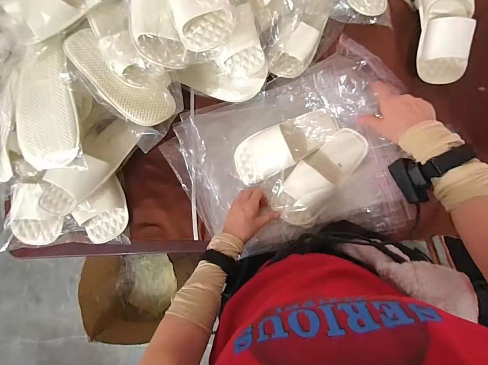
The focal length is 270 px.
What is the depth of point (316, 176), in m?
0.533
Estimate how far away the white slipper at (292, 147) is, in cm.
56.0
